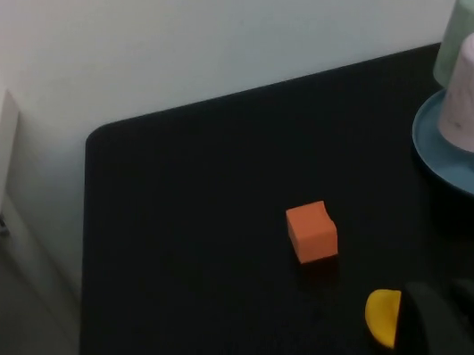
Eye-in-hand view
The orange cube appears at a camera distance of 20 inches.
